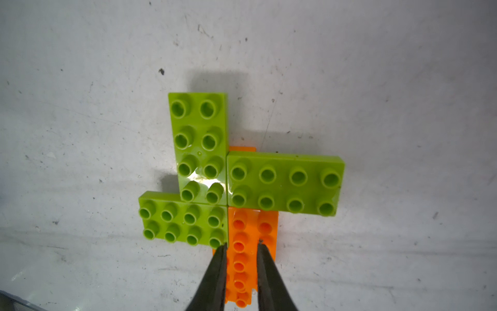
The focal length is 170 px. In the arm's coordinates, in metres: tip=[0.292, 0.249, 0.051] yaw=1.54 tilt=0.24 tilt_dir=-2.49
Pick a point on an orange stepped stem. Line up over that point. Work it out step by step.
Orange stepped stem: pixel (251, 242)
Spot straight below the gripper: (249, 230)
Error right in the picture ≈ 0.001 m
Error up in the picture ≈ -0.009 m
Picture right, in the arm's axes = (cos(yaw), sin(yaw)) = (cos(1.54), sin(1.54)) = (0.031, 1.000)
Picture up, in the arm's axes = (-sin(yaw), cos(yaw)) = (-1.000, 0.031)
Move = error right × picture right + error up × picture up = 0.001 × (0.031, 1.000) + (-0.009) × (-1.000, 0.031) = (0.009, 0.001) m
New position = tip + move = (0.292, 0.249) + (0.009, 0.001) = (0.301, 0.250) m
Length of the move = √(0.009² + 0.001²) = 0.009 m
Lined up before moving (within 0.02 m)? 0.009 < 0.02, so yes
